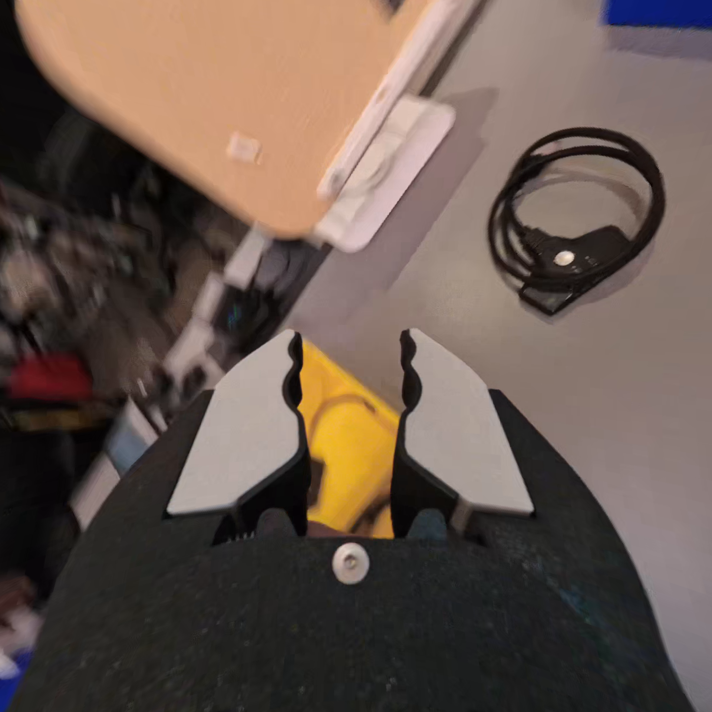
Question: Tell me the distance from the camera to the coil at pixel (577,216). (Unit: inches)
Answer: 12.1 inches

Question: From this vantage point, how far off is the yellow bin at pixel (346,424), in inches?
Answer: 14.6 inches

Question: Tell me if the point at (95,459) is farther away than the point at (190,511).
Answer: yes

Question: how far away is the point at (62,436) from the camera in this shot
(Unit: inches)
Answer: 31.2 inches

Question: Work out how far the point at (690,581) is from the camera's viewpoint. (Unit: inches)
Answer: 8.9 inches

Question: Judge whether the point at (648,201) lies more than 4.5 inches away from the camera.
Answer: yes

